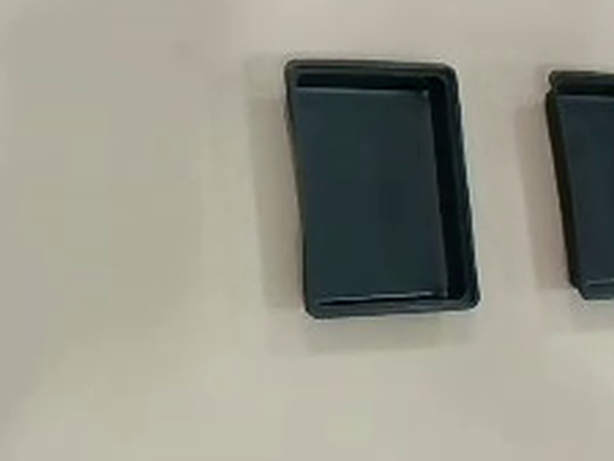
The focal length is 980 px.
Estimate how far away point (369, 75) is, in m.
0.71
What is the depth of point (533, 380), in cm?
76.9
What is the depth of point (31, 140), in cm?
66.1
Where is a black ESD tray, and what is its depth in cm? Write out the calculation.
Location: (377, 137)
Opposite edges: (371, 62), (393, 312)
Size in pixels = √((393 − 371)² + (312 − 62)²) = 251 px
Real size ≈ 18.9 cm
Depth = focal length × real size ÷ size in pixels = 980 × 18.9 ÷ 251 = 73.8 cm
